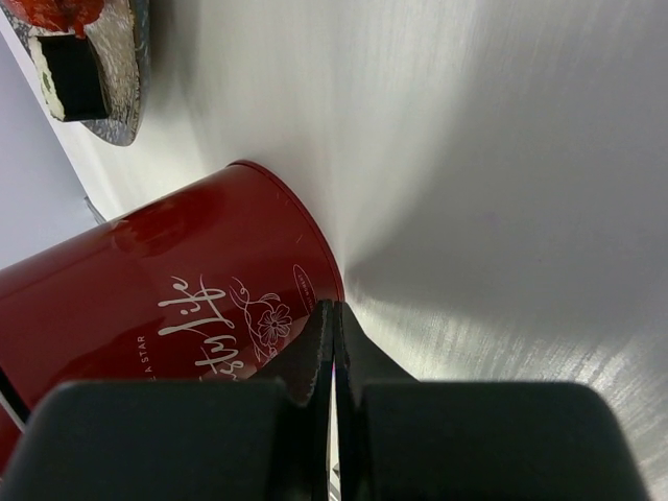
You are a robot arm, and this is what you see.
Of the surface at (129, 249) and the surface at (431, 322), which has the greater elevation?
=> The surface at (129, 249).
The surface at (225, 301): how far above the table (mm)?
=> 41 mm.
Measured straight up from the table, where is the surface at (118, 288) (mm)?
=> 64 mm.
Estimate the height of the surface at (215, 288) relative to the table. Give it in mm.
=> 42 mm.
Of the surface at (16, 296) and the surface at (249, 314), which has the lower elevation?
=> The surface at (249, 314).
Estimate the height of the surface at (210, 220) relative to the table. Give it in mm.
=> 30 mm.
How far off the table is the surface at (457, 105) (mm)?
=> 0 mm.
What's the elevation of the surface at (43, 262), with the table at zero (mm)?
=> 77 mm.
